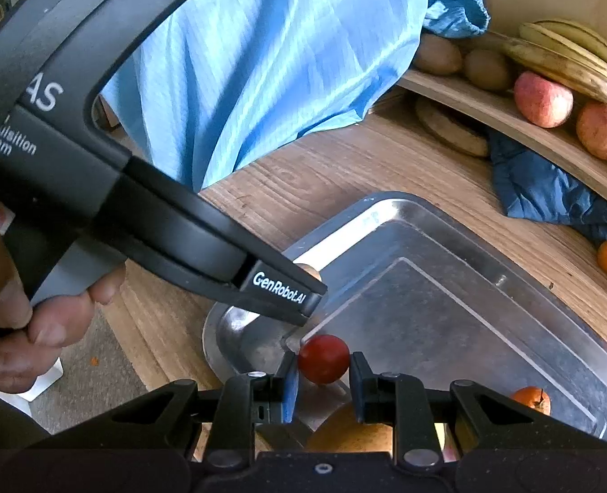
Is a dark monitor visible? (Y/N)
N
